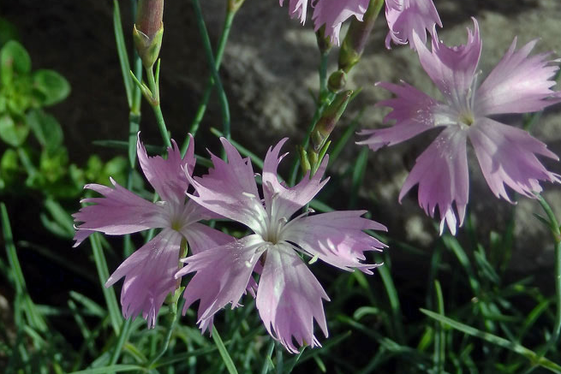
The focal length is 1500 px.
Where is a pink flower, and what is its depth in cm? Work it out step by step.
Pixel: (471, 123)
Edge pixels: (401, 198), (533, 41)
Span in the image = √((533 − 401)² + (198 − 41)²) = 205 px
Physical span ≈ 3.5 cm
Depth = focal length × physical span / span in the image = 1500 × 3.5 / 205 = 25.6 cm
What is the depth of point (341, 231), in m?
0.251
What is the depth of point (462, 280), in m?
0.391
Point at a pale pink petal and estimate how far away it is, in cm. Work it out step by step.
Pixel: (289, 299)
Edge pixels: (276, 246), (296, 352)
Span in the image = √((296 − 276)² + (352 − 246)²) = 108 px
Physical span ≈ 1.8 cm
Depth = focal length × physical span / span in the image = 1500 × 1.8 / 108 = 25.0 cm
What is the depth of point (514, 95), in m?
0.257
